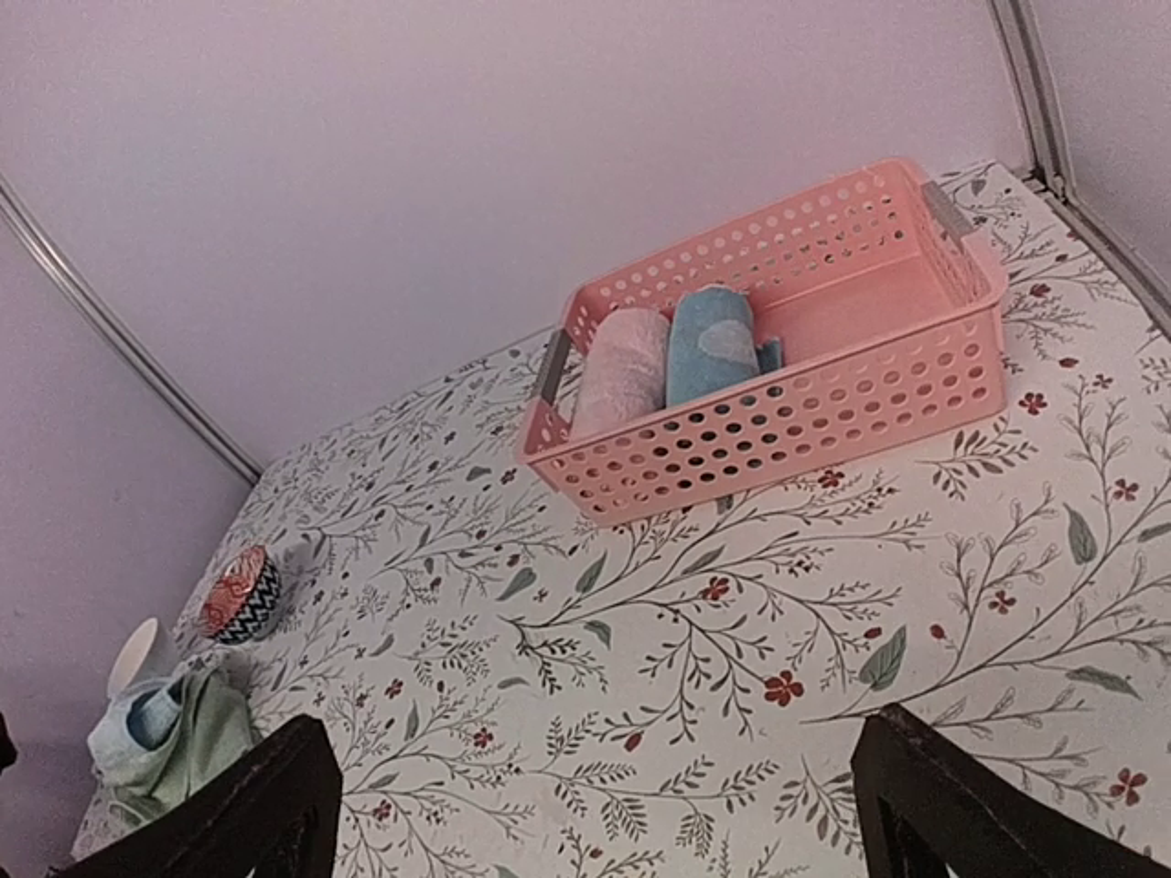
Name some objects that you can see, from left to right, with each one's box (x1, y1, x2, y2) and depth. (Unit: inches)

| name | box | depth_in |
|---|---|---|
| light green cloth | [90, 669, 258, 825] | 17.4 |
| white cup | [106, 618, 179, 699] | 22.0 |
| patterned bowl | [199, 545, 282, 646] | 20.2 |
| pink plastic basket | [518, 159, 1006, 525] | 16.4 |
| pink rolled towel | [571, 307, 670, 437] | 16.6 |
| blue rolled towel | [666, 285, 781, 408] | 15.6 |

